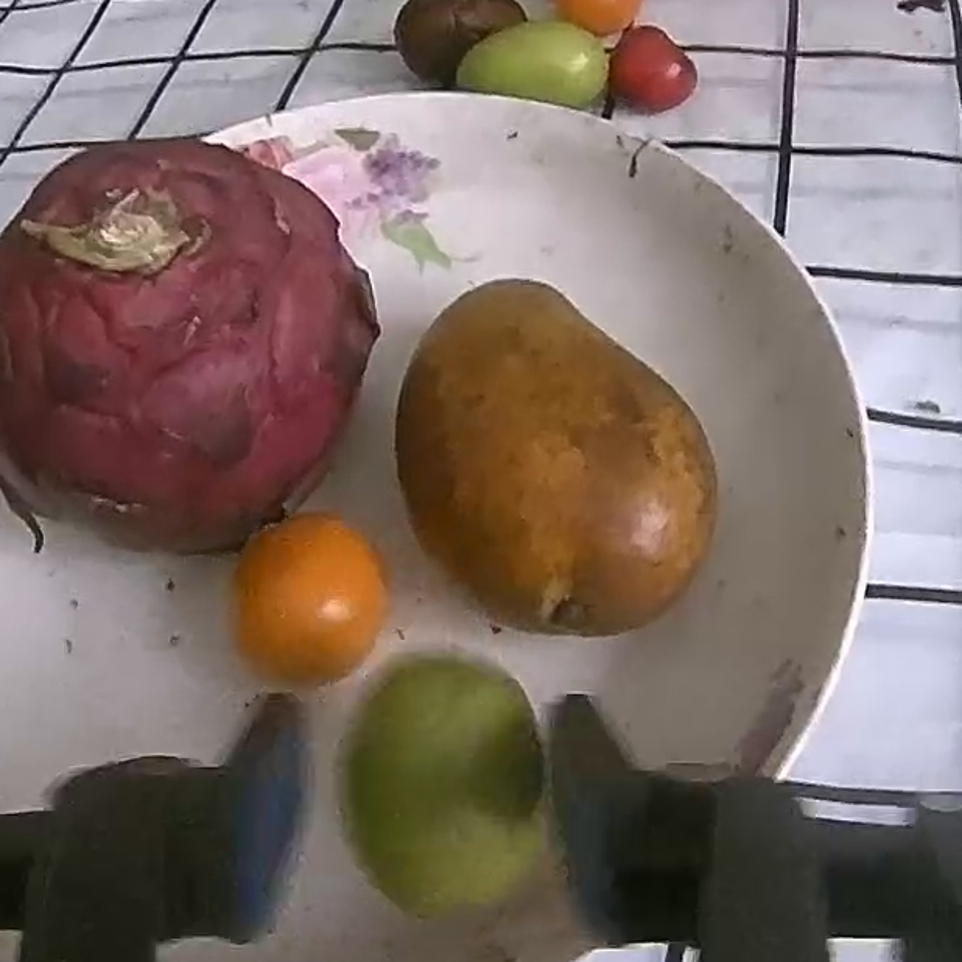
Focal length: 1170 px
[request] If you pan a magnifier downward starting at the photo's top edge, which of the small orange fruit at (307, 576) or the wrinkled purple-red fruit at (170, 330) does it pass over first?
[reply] the wrinkled purple-red fruit
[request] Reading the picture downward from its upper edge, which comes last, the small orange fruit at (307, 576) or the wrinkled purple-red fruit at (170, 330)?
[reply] the small orange fruit
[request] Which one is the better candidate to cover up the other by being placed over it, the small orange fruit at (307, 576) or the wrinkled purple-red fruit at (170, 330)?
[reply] the wrinkled purple-red fruit
